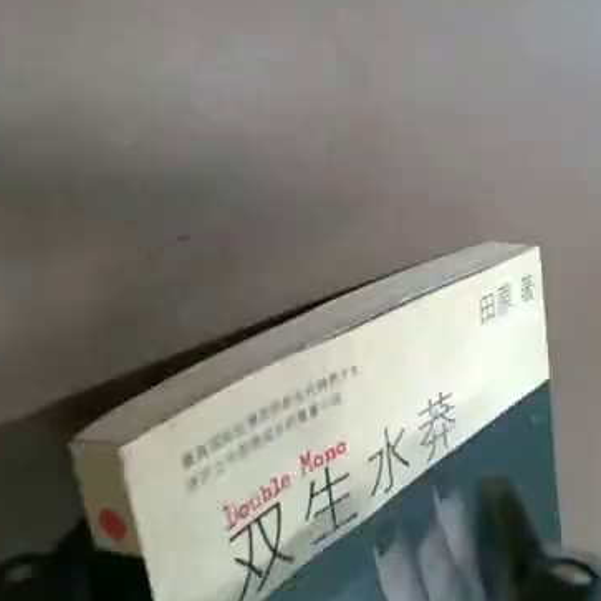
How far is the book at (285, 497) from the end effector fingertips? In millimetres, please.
14
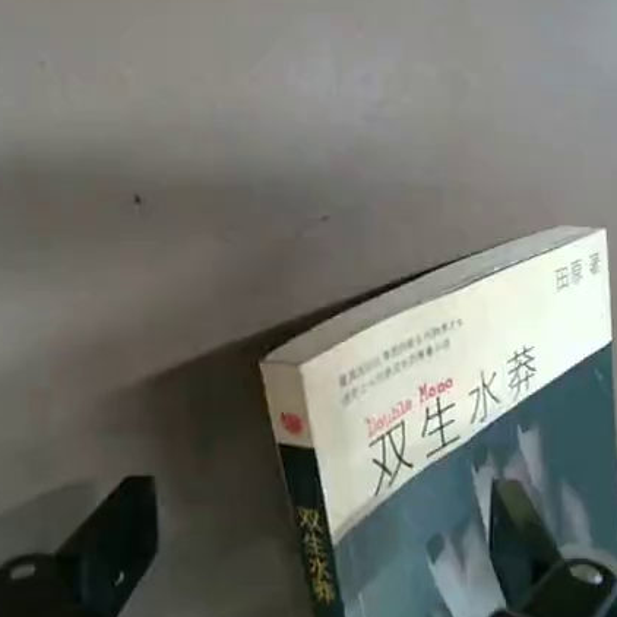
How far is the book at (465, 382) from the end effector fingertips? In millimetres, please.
56
